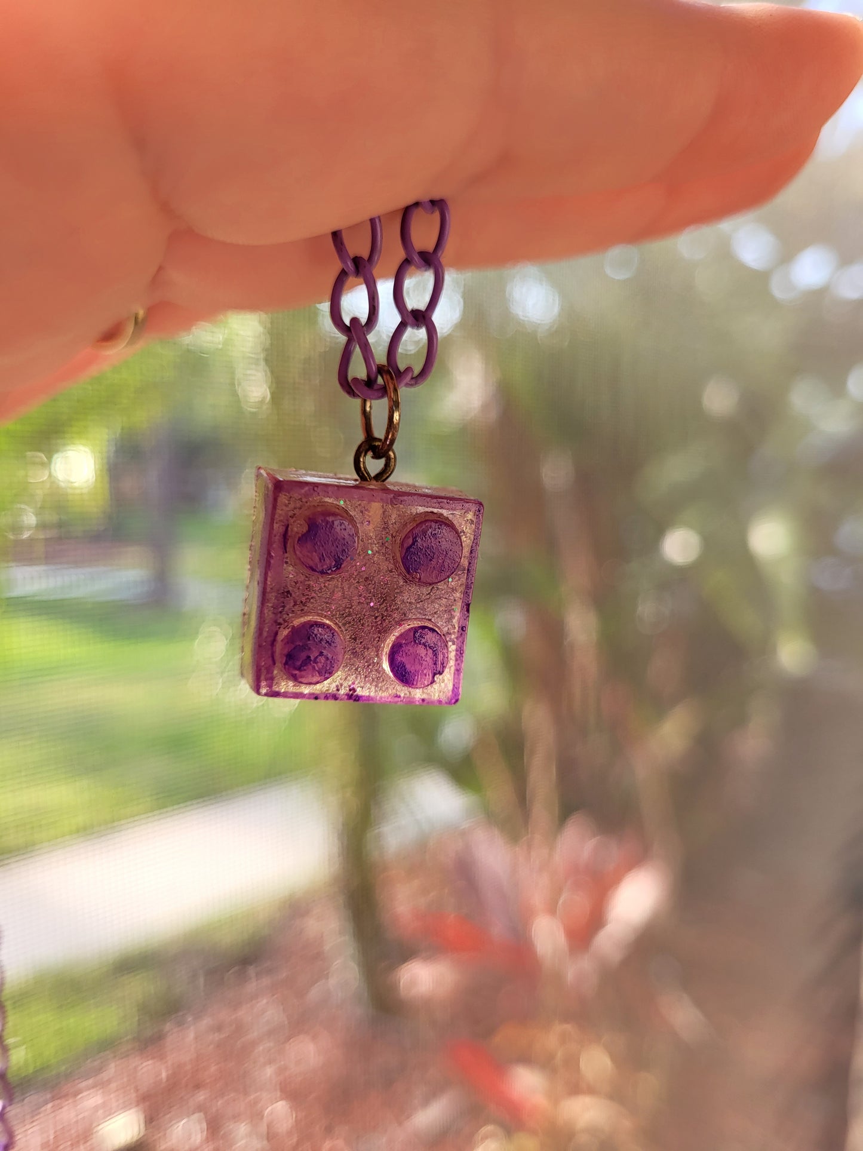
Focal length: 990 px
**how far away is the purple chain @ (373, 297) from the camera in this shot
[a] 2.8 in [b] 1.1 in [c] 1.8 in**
a

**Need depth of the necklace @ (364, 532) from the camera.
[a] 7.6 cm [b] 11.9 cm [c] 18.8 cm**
a

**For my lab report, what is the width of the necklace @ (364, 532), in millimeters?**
17 mm

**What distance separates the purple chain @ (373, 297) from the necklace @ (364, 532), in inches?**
0.7 in

